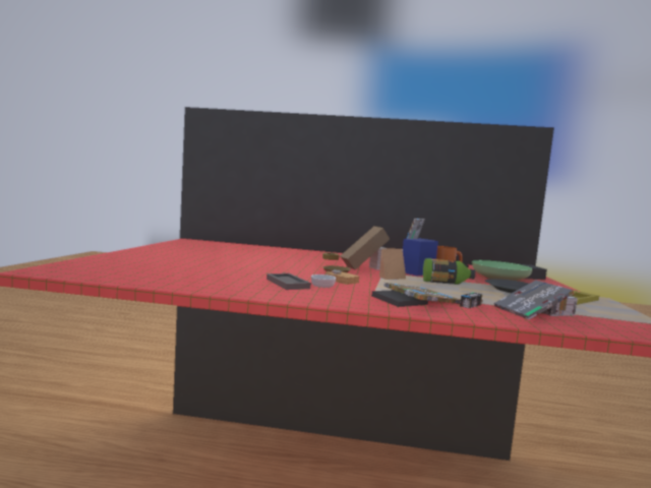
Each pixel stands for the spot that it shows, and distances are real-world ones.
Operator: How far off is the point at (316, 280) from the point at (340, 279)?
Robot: about 9.7 cm
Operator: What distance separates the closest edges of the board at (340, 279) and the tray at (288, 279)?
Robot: about 9.9 cm
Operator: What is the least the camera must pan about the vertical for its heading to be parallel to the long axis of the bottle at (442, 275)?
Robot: about 86 deg
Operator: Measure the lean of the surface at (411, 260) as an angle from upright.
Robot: about 0 deg
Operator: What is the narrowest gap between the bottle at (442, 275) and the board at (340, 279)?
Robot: about 20.7 cm
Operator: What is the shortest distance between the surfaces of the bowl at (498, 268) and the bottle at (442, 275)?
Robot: about 13.1 cm
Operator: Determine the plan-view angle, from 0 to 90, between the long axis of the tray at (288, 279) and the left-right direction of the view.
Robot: about 60 deg
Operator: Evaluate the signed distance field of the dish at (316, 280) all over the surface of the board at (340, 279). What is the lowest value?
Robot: about 3.4 cm
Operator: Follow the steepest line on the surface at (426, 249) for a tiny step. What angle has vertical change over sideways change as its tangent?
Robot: about 90 deg
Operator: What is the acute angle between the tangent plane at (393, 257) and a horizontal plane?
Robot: about 69 deg
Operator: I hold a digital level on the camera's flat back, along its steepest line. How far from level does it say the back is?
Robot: about 84 deg
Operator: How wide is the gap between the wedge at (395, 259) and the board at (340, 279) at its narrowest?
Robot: about 11.4 cm
